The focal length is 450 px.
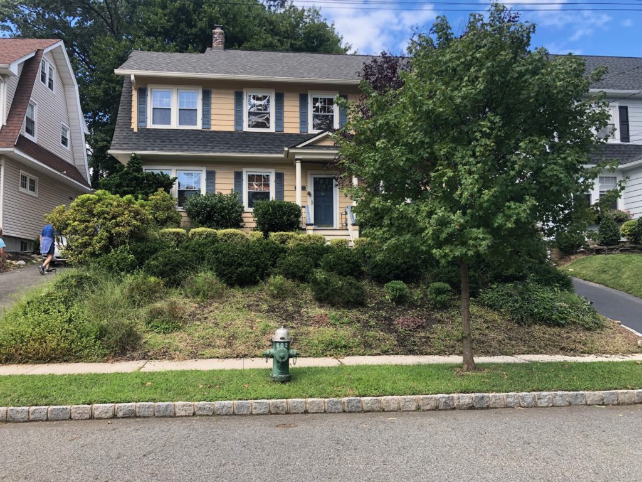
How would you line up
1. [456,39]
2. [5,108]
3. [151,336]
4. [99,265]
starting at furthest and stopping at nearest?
1. [5,108]
2. [99,265]
3. [151,336]
4. [456,39]

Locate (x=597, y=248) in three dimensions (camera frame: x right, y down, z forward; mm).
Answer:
(9889, 258, 16047)

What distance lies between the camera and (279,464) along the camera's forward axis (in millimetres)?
4094

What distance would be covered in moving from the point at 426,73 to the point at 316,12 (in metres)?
33.9

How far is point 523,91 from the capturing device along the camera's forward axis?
6320 millimetres

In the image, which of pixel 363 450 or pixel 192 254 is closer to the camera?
pixel 363 450

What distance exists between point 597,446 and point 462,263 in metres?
3.17

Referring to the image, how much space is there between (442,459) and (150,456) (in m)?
2.75

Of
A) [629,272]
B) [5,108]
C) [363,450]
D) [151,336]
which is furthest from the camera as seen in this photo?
[5,108]

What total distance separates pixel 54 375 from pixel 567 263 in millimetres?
15736

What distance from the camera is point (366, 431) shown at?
16.4 feet

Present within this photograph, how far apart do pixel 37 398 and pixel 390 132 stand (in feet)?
20.0

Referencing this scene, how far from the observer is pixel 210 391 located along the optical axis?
5.83m

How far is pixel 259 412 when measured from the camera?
5.57m

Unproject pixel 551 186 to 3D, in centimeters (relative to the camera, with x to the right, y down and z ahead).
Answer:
(321, -76, 625)

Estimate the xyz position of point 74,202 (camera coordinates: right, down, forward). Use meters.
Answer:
(-6.44, -1.01, 11.72)

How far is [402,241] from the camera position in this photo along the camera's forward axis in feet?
21.9

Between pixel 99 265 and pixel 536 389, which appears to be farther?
pixel 99 265

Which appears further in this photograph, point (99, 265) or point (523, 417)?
point (99, 265)

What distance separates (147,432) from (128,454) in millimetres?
623

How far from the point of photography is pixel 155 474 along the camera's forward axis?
3854mm

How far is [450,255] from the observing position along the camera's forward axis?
6215 mm

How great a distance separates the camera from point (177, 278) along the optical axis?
10.6 meters
